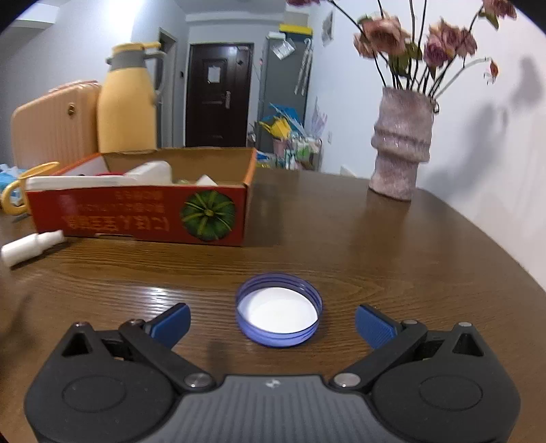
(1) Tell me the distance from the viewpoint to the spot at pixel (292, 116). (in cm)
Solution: 237.5 cm
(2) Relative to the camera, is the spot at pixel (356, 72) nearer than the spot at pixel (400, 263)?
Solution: no
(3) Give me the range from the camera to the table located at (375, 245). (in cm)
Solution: 31.7 cm
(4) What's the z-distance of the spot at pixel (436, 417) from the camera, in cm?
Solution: 3.7 cm
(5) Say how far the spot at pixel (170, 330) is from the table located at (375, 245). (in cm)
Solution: 28.4 cm
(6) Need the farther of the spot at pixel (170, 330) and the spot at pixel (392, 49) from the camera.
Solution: the spot at pixel (392, 49)
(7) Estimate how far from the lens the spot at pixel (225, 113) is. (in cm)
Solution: 409.5 cm
